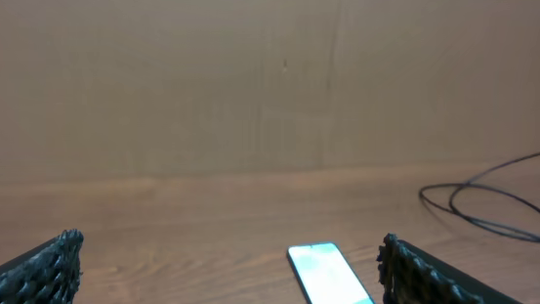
Fingertips: closer than 500 millimeters to the phone?
Yes.
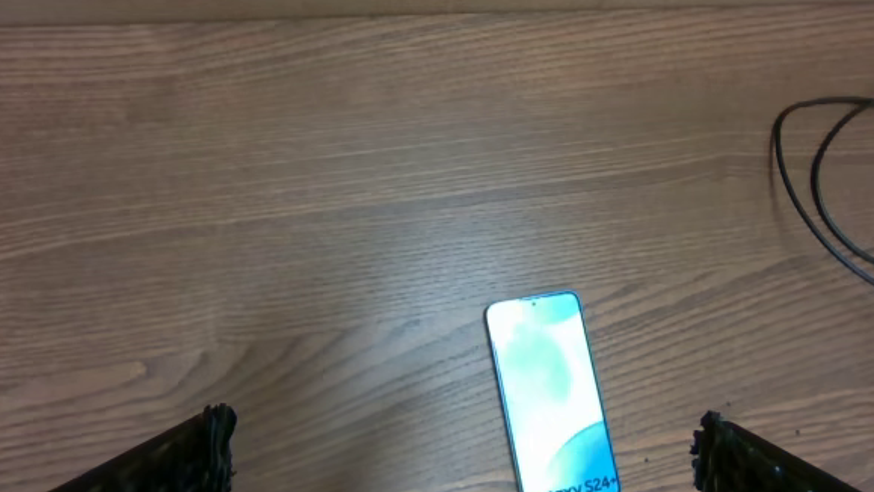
Fingertips: closer than 190 millimeters to the phone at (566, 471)?
No.
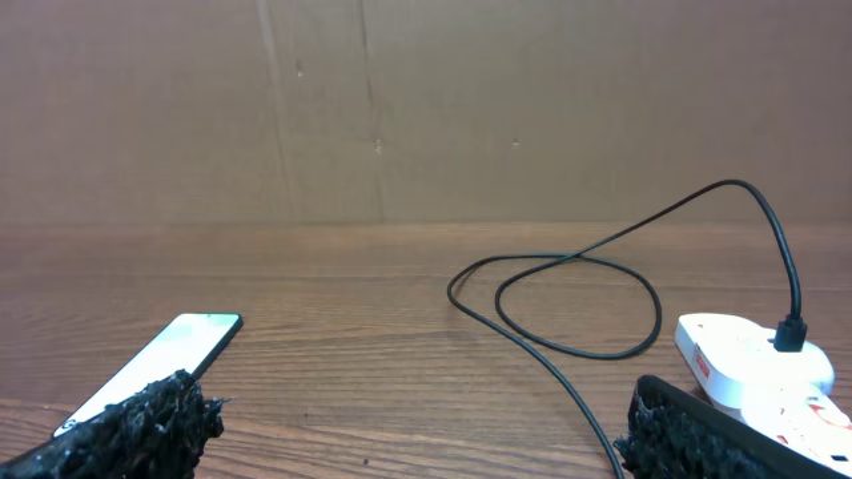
Fingertips: closer than 170 millimeters to the phone?
No.
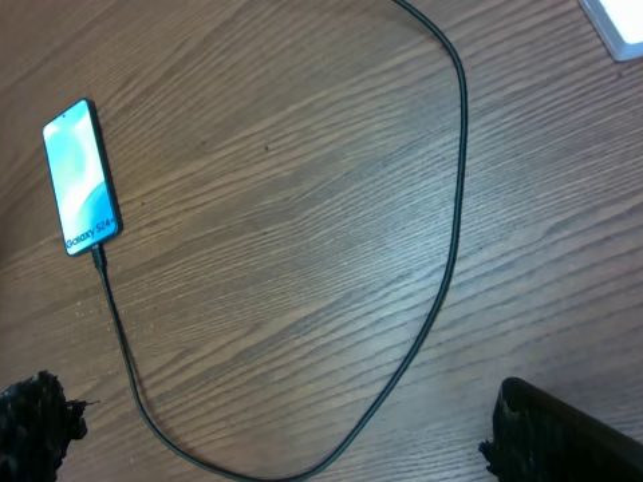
Fingertips: closer than 400 millimeters to the charger?
Yes.
